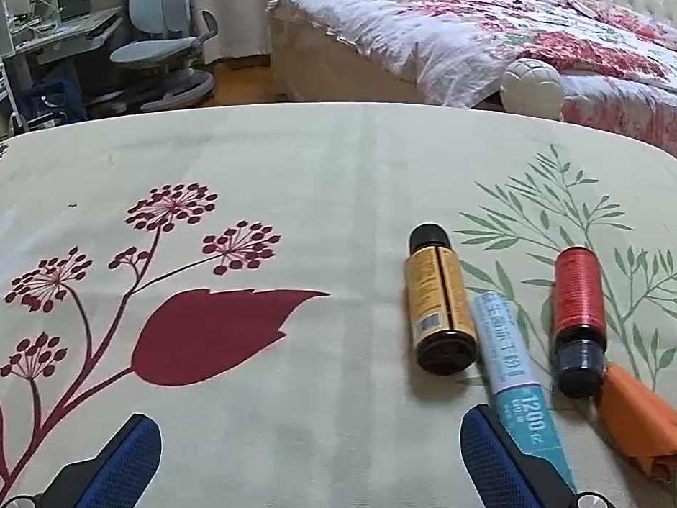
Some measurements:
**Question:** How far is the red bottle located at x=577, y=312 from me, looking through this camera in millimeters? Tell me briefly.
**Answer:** About 152 mm.

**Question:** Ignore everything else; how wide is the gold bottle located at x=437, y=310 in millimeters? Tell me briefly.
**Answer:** Best guess: 25 mm.

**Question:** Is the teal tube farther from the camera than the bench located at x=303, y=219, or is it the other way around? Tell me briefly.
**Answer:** The bench is deeper.

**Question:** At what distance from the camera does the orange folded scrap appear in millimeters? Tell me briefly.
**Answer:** 117 mm or so.

